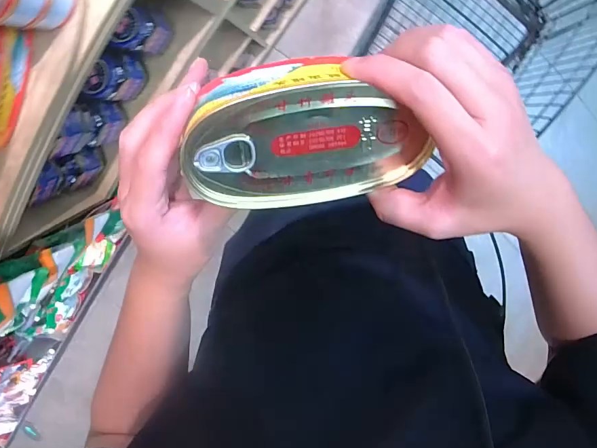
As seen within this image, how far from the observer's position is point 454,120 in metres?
0.176

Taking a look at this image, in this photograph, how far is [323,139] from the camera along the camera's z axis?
223mm

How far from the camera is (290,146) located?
0.725 feet

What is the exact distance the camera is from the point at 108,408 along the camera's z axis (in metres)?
0.351

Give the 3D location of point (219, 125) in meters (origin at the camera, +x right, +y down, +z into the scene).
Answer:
(-0.039, -0.050, 0.203)

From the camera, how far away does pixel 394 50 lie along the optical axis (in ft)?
0.628

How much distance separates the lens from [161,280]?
0.290m

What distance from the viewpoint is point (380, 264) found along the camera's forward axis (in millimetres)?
379

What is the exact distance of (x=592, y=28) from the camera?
25.57 inches

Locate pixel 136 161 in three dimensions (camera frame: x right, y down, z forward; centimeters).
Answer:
(-9.2, -3.5, 22.3)

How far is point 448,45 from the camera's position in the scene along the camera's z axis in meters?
0.176

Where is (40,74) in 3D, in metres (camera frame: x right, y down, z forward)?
(-0.234, -0.139, 0.314)
